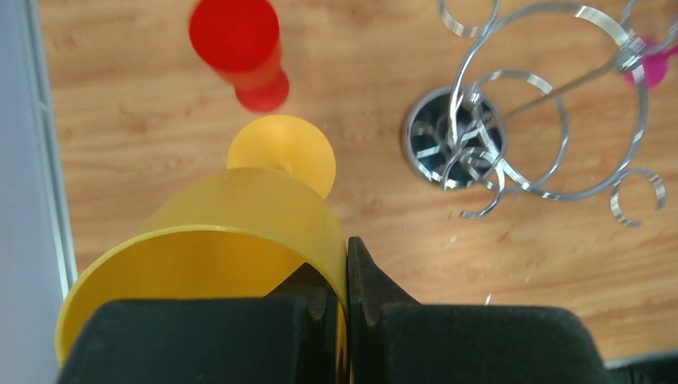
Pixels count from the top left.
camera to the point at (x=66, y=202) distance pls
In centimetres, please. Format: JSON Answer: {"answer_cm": 46.3}
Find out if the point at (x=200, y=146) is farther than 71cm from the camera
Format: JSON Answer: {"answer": false}
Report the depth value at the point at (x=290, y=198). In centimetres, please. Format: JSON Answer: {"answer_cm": 11.4}
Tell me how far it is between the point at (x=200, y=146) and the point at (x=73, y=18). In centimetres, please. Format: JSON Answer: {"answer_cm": 24.1}
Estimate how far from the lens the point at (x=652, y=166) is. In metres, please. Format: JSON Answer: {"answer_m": 0.512}
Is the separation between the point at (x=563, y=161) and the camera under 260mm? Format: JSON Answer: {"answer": false}
